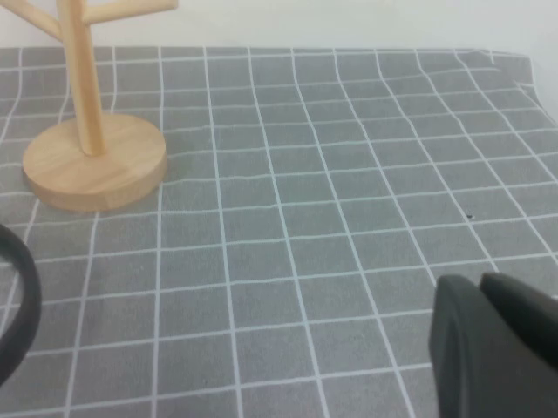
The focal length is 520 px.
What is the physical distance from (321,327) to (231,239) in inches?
4.05

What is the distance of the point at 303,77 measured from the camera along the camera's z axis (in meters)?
0.591

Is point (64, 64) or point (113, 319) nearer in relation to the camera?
point (113, 319)

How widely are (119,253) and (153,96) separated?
8.97 inches

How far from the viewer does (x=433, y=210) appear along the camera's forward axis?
440 mm

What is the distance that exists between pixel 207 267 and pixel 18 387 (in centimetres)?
14.0

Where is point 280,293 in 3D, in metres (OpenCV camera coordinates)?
(0.006, 0.052, 0.367)

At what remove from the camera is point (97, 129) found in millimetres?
434

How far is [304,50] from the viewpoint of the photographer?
2.054 ft

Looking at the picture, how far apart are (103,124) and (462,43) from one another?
44.7cm

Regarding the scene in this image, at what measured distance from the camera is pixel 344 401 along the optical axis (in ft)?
1.017

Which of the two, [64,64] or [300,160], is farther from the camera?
[64,64]

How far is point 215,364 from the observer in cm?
32.5

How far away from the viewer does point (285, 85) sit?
1.900 ft

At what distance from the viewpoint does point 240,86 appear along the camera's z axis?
1.886 feet

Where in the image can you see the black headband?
(19,305)

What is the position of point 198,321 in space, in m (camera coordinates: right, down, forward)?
(-0.048, 0.067, 0.347)

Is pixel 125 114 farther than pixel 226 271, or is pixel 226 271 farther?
pixel 125 114
